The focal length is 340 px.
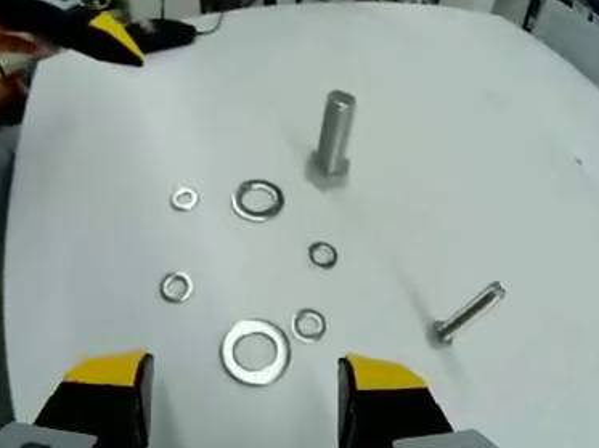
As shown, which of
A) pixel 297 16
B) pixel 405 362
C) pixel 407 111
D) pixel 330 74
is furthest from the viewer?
pixel 297 16

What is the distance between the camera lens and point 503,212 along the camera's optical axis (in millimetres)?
250

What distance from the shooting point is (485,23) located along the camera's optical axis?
2.150ft

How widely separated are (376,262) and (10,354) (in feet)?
0.755

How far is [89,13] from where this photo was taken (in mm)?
160

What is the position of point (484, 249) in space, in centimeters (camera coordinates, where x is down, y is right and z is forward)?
(1.9, 13.7, 22.4)

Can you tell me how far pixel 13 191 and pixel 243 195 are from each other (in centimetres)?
19.3

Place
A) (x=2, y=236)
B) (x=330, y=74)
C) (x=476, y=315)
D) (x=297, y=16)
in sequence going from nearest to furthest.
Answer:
(x=476, y=315) < (x=2, y=236) < (x=330, y=74) < (x=297, y=16)

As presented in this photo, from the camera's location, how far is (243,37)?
0.393 meters

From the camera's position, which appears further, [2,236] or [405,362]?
[2,236]

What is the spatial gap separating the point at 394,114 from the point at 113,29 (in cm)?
25.4

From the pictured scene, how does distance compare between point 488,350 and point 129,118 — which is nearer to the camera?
point 488,350

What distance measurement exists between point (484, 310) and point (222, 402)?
0.437 feet

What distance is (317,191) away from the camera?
237 mm

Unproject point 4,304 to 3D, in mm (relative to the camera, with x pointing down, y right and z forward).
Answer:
(55, -183, 151)

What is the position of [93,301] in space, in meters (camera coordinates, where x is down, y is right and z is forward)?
(0.046, -0.116, 0.166)

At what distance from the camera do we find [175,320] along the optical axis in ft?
0.553

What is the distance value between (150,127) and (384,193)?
0.199 metres

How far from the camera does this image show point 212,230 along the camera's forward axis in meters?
0.207

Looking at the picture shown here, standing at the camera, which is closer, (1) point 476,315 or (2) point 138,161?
(1) point 476,315

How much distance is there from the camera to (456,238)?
0.227m

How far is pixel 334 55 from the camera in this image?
38.0 centimetres

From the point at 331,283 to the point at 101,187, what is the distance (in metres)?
0.175
